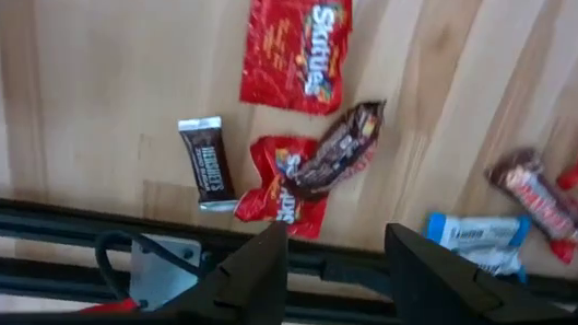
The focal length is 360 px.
Question: are the fingers sitting to the left of the red wrapper at x=298, y=31? Reply YES or NO.
Answer: NO

Question: Picture the gripper moving 8 in forward the way it points: would its fingertips end up short of the red wrapper at x=298, y=31? Reply YES or NO.
Answer: NO

